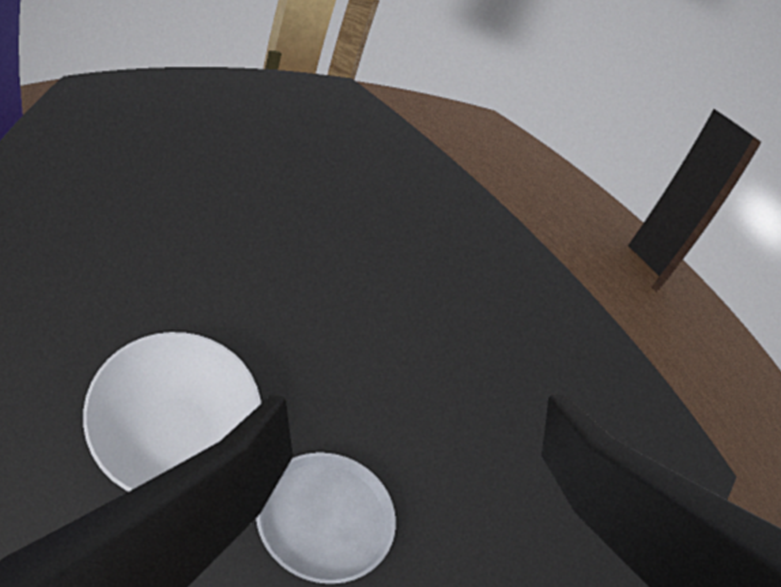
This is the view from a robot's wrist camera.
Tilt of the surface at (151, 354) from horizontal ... 58 deg
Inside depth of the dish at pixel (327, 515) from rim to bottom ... 1.4 centimeters
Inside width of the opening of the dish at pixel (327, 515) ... 10.7 centimeters
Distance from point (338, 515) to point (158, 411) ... 18.5 centimeters
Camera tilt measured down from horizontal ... 40 deg
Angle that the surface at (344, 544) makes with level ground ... 0 deg
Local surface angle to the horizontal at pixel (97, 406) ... 65 deg
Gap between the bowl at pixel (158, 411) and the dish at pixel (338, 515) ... 2.4 centimeters
